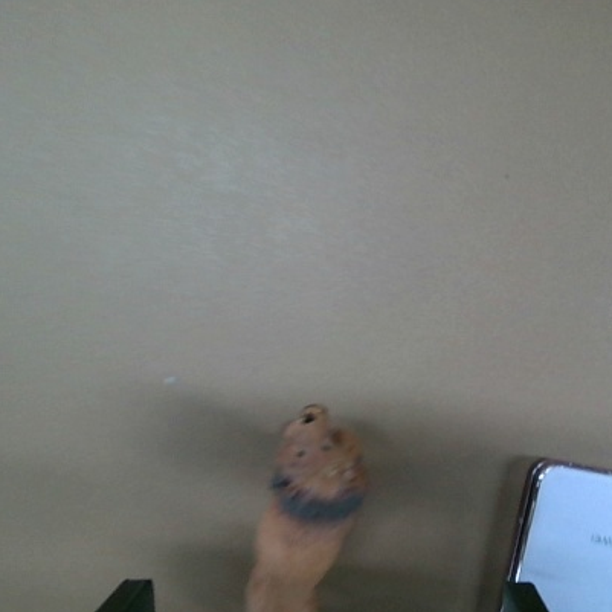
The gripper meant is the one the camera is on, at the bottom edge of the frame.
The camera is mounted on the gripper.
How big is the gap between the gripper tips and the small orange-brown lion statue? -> Approximately 47 mm
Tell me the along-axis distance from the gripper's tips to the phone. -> Approximately 83 mm
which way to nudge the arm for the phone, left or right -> Right
